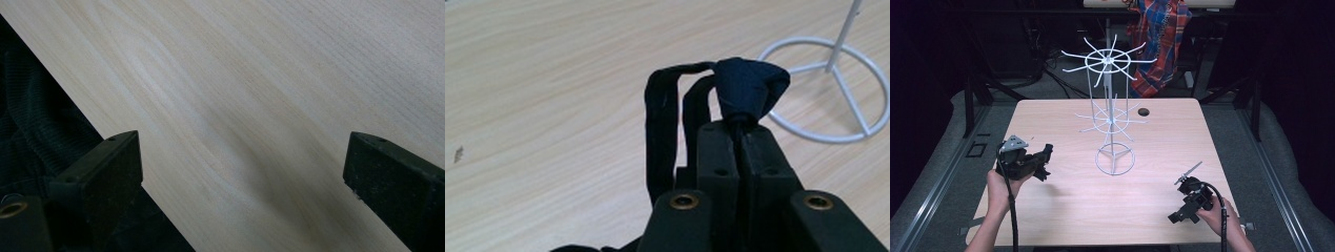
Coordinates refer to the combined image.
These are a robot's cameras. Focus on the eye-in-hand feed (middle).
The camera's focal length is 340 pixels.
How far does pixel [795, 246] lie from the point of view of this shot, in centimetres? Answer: It's 7.5 centimetres away.
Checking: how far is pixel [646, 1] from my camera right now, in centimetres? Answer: Pixel [646, 1] sits about 42.3 centimetres away.
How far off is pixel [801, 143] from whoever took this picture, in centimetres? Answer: 29.3 centimetres.
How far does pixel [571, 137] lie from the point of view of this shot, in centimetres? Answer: About 30.8 centimetres.
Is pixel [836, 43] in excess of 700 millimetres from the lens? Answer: no
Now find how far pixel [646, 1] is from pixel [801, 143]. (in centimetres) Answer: Around 25.2 centimetres.
